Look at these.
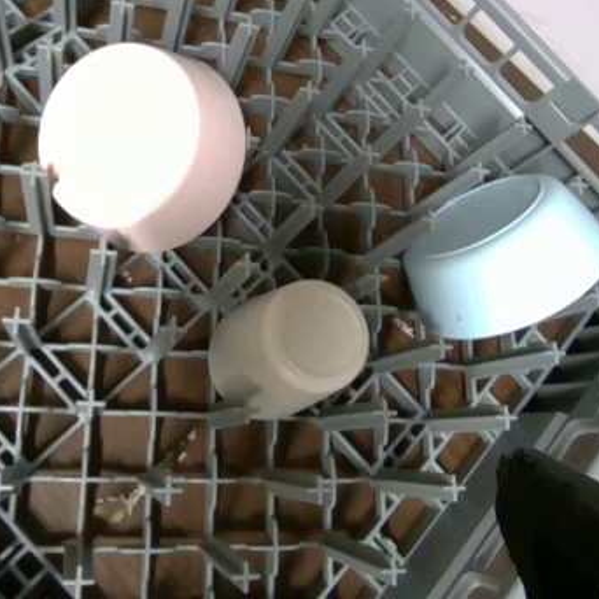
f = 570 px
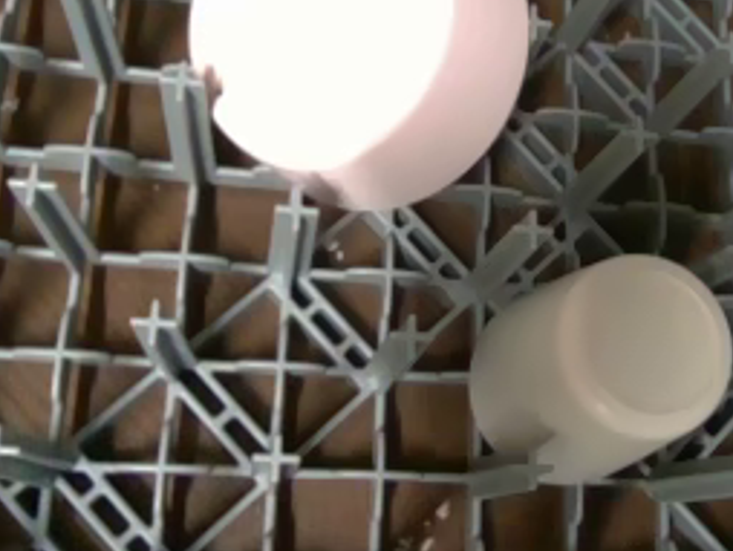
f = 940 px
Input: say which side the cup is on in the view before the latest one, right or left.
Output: left
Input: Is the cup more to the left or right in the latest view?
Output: right
